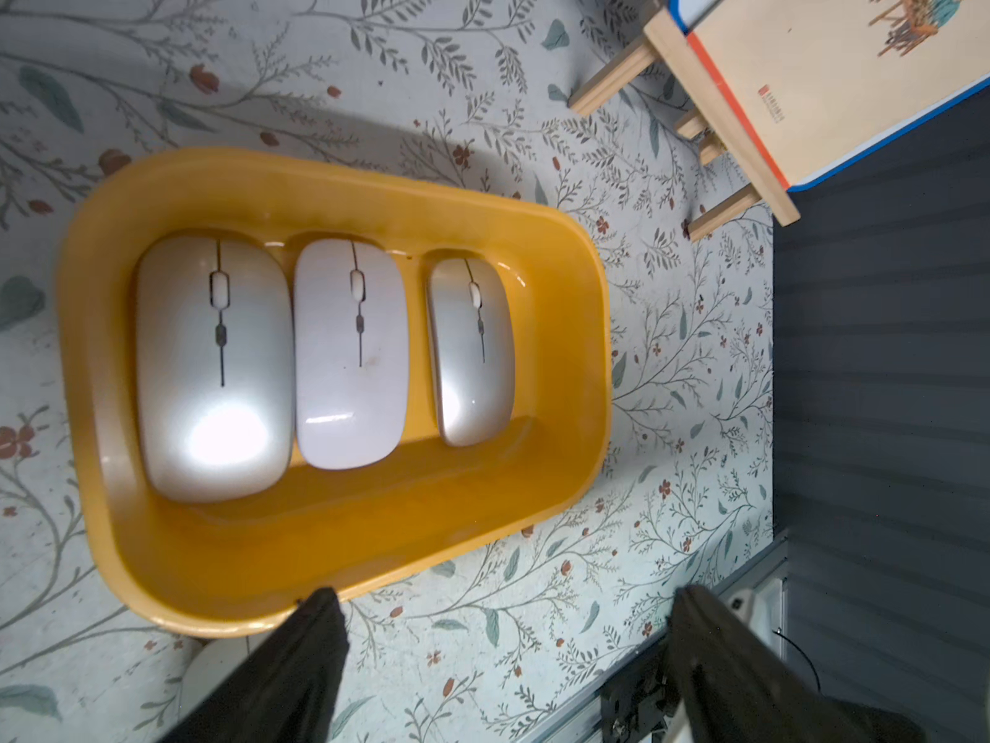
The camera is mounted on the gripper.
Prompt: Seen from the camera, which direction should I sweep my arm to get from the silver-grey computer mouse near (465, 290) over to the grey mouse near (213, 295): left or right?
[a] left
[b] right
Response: a

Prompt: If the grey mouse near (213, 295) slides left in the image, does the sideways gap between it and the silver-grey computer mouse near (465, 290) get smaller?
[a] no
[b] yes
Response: a

